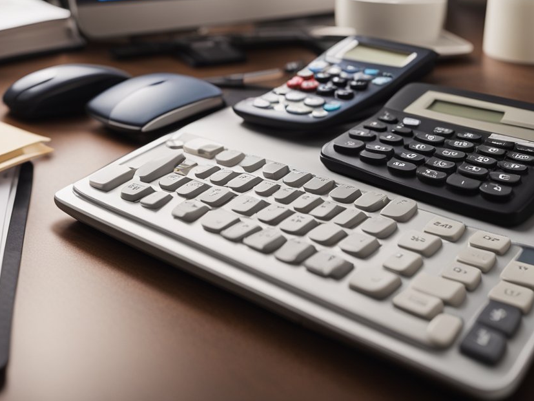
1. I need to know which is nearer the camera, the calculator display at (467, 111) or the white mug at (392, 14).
the calculator display
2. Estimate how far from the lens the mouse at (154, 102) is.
606 mm
